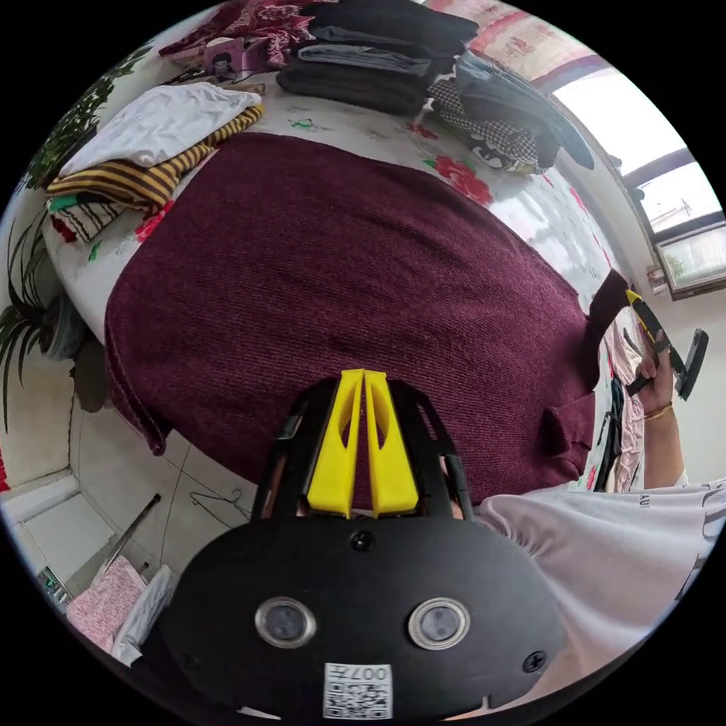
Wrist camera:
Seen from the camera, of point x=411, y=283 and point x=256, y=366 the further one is point x=411, y=283.
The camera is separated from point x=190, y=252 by 18.4 centimeters.
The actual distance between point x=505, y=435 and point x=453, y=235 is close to 29.0 centimeters.
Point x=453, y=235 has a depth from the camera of 26.7 centimeters.
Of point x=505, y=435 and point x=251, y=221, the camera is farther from point x=505, y=435.
